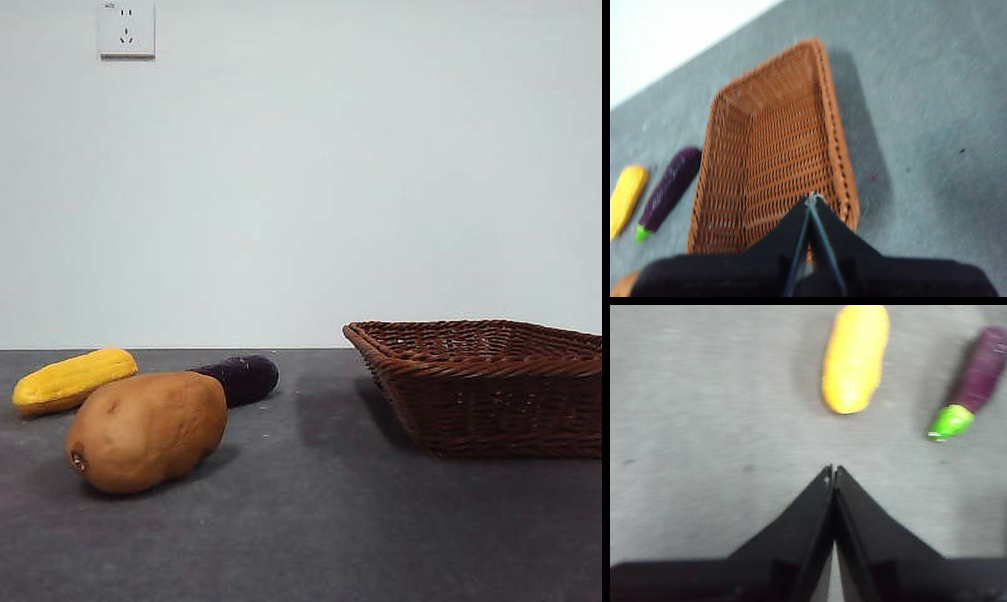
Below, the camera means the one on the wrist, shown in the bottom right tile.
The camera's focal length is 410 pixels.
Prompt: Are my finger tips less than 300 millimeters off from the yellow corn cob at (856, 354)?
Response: yes

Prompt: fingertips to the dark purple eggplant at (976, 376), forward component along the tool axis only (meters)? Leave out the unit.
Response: 0.216

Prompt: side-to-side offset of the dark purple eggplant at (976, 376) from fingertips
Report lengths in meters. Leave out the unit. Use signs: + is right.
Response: 0.120

